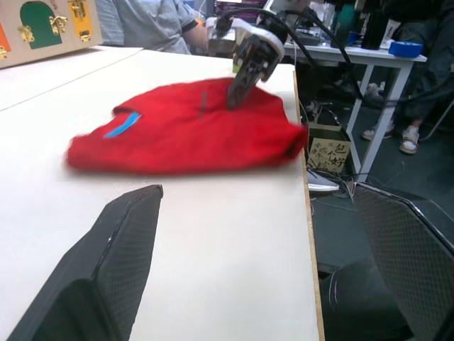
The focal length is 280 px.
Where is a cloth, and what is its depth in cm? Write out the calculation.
Pixel: (177, 128)
Opposite edges: (82, 135), (287, 120)
Apparent size = sqrt((287 - 82)^2 + (135 - 120)^2) = 206 px
Physical size: about 22.9 cm
Distance from the camera = focal length * physical size / apparent size = 280 * 22.9 / 206 = 31.1 cm
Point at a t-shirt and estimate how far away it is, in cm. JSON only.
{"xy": [147, 24], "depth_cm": 90.0}
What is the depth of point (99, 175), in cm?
24.4
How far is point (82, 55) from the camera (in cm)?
68.3
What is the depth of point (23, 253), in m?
0.172
